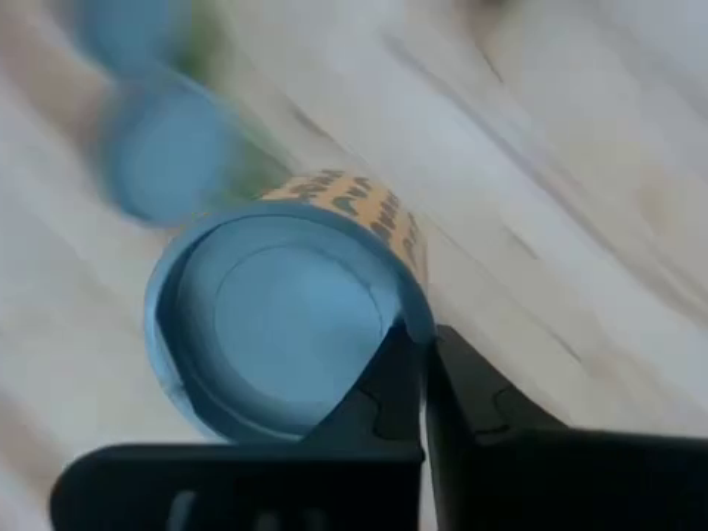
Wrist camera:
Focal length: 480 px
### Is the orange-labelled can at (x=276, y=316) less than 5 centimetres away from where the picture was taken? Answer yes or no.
No

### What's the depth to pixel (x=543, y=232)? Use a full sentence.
The photo places pixel (x=543, y=232) at a depth of 22.3 centimetres.

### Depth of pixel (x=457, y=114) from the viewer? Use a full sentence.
Measured from the camera, pixel (x=457, y=114) is 22.9 centimetres away.

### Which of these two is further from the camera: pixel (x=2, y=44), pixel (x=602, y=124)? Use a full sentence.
Between pixel (x=2, y=44) and pixel (x=602, y=124), the more distant from the lens is pixel (x=2, y=44).

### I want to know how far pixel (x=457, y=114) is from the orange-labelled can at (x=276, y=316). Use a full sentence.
The actual distance between pixel (x=457, y=114) and the orange-labelled can at (x=276, y=316) is close to 16.0 centimetres.

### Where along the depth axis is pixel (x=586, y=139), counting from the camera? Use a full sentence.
In camera coordinates, pixel (x=586, y=139) has a depth of 21.7 centimetres.

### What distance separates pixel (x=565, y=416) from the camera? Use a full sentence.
Along the camera's viewing axis, pixel (x=565, y=416) is 22.5 centimetres out.

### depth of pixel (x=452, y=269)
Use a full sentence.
The estimated depth of pixel (x=452, y=269) from the camera is 23.3 centimetres.

